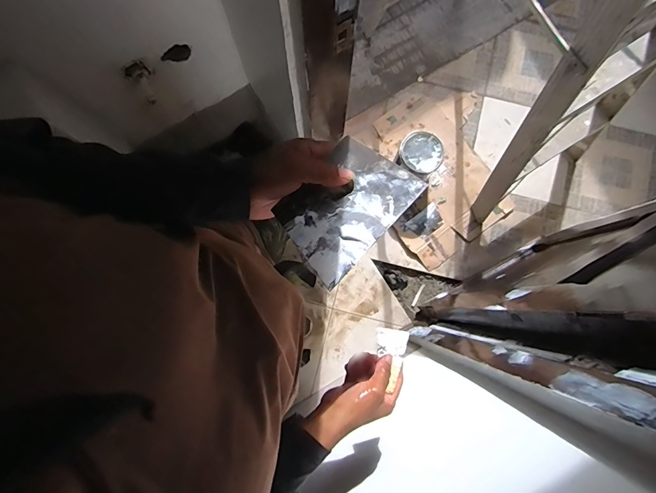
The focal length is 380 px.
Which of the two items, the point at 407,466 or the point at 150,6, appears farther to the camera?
the point at 150,6

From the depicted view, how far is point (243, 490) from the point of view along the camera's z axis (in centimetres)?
26.4

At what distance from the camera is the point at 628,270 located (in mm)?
930

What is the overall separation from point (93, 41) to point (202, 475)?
105.4 centimetres

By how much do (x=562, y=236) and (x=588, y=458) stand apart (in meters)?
1.202

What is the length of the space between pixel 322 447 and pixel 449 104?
5.383 feet

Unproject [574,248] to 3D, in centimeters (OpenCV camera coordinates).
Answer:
(75.4, 0.5, 115.4)

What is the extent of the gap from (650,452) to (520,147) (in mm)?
986

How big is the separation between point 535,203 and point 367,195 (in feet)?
5.096

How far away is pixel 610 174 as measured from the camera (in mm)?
1693

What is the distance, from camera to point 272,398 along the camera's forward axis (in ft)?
1.122

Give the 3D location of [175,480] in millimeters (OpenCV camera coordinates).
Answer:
(-85, 129, 209)

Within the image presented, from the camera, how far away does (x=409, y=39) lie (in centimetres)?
180.5

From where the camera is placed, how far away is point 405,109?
173.1 centimetres

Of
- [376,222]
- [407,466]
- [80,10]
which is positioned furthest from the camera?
[80,10]

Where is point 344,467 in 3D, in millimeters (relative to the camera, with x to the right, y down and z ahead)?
(30, 399, 682)

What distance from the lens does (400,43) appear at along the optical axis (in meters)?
1.800

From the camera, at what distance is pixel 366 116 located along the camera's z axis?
172.6 cm

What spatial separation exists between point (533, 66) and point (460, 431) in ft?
5.909

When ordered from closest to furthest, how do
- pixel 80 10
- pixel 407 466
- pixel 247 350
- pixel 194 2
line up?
pixel 247 350 → pixel 407 466 → pixel 80 10 → pixel 194 2

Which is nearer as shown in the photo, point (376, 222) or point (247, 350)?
point (247, 350)

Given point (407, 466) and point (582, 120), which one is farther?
point (582, 120)

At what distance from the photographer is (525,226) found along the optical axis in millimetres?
1646
